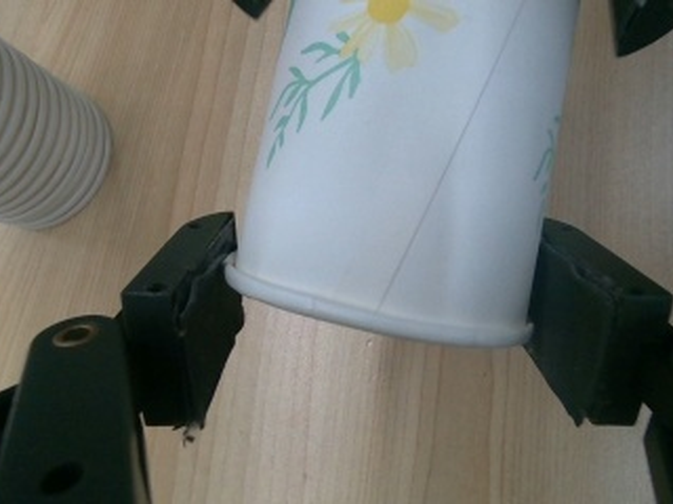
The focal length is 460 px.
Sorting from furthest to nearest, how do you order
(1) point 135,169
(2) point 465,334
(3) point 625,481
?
(1) point 135,169 > (3) point 625,481 > (2) point 465,334

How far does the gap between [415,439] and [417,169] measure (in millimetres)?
129

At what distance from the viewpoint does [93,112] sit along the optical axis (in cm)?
21.7

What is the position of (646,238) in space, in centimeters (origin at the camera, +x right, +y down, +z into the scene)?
(11.0, -0.5, 15.8)

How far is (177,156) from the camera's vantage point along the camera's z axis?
0.212 meters

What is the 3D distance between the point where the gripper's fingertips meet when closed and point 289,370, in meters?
0.087

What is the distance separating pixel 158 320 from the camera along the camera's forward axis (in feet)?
0.232

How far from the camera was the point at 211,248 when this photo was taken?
8.3 centimetres

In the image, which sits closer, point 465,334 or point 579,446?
point 465,334

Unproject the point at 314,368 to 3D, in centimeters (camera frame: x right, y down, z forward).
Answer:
(-0.8, 4.5, 17.7)

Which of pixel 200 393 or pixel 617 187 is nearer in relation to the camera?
pixel 200 393

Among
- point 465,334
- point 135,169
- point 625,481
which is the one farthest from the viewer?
point 135,169

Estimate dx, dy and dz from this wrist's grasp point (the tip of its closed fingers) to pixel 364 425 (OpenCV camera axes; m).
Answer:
(-0.002, 0.062, 0.057)

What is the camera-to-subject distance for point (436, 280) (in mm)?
63

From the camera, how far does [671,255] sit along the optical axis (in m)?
0.155

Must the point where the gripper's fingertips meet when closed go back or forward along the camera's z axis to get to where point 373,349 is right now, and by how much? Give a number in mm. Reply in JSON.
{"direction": "forward", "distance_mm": 62}

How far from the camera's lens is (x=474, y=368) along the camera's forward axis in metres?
0.164

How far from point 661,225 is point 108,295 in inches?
8.84

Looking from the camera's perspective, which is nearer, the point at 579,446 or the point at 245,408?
the point at 579,446

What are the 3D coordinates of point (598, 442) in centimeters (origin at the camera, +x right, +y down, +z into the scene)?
(8.8, 6.4, 15.0)

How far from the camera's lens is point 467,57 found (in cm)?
6.4

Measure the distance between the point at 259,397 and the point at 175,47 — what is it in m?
0.172

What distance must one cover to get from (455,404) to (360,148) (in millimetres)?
127

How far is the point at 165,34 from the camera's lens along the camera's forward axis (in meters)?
0.229

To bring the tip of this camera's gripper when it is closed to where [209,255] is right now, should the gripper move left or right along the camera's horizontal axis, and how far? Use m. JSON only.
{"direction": "left", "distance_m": 0.035}

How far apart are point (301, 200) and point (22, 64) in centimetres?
17.9

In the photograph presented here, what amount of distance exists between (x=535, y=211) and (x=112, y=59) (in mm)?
237
